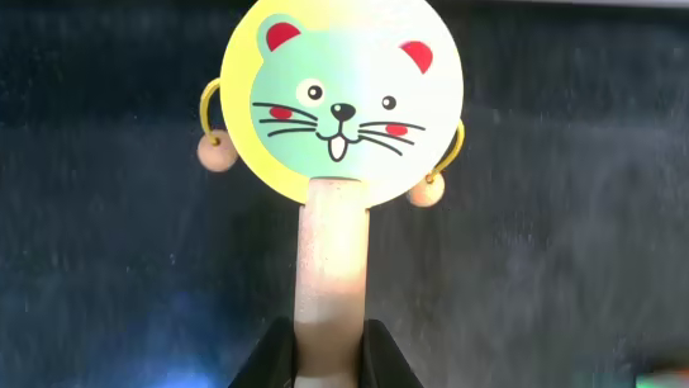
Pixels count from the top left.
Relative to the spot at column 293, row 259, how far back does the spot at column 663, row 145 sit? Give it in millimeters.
65 mm

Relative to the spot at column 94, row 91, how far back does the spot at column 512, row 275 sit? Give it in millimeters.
31 mm

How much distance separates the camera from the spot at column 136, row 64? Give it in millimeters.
210 mm

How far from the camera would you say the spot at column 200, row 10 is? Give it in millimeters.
224 mm

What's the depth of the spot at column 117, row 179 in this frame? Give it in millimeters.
198 mm

